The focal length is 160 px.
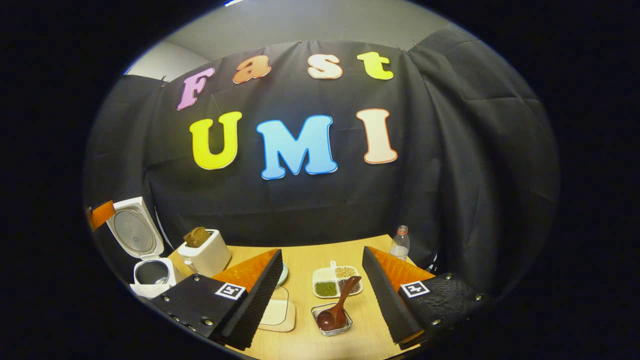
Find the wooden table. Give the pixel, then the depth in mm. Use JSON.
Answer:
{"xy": [320, 250], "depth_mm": 606}

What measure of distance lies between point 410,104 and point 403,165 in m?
0.37

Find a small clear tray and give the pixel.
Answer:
(338, 330)

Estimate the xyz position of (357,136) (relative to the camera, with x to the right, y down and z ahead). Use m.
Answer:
(0.160, -0.230, 0.662)

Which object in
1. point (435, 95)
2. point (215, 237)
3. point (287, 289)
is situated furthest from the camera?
point (435, 95)

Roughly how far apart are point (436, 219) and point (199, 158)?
1.24 m

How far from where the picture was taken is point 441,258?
1.899 ft

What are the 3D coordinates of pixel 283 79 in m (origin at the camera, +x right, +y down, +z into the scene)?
(-0.180, -0.570, 0.611)

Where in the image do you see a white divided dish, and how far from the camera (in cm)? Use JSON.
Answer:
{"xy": [330, 280], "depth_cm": 41.8}

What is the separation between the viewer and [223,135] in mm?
624

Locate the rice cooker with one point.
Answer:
(149, 274)

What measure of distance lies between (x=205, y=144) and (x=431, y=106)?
117.8cm

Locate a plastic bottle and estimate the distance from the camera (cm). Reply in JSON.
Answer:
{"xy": [400, 243], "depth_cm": 36.9}

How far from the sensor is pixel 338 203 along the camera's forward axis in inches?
27.30

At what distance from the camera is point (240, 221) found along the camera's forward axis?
68.2 centimetres

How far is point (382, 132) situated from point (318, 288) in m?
0.74

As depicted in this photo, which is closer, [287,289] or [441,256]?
[287,289]

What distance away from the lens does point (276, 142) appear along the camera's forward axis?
2.126ft

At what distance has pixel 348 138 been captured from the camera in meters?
0.66

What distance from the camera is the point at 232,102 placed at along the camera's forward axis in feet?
1.98

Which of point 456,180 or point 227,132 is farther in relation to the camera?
point 227,132

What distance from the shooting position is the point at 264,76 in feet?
1.97

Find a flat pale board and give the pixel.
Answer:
(288, 326)
